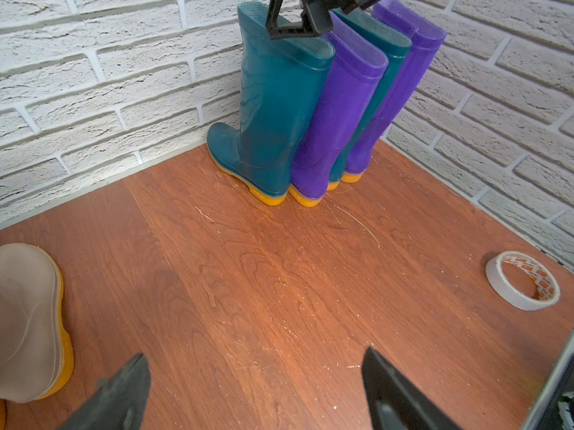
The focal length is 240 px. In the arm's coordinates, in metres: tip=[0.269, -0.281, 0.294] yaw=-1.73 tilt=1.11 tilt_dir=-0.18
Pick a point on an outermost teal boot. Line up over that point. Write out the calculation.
Outermost teal boot: at (285, 66)
Going straight down, the gripper lands at: (248, 397)
Error right in the picture ≈ 0.035 m
Error up in the picture ≈ 0.310 m
Picture right, in the arm's axes = (cos(yaw), sin(yaw)) = (cos(-1.73), sin(-1.73)) = (-0.159, -0.987)
Picture up, in the arm's axes = (-sin(yaw), cos(yaw)) = (0.987, -0.159)
Move = error right · picture right + error up · picture up = 0.035 · (-0.159, -0.987) + 0.310 · (0.987, -0.159) = (0.300, -0.084) m
Goal = tip + move = (0.269, -0.281) + (0.300, -0.084) = (0.569, -0.365) m
Distance to move = √(0.300² + (-0.084)²) = 0.312 m
Lined up to begin with (within 0.02 m)? 0.312 ≥ 0.02, so no
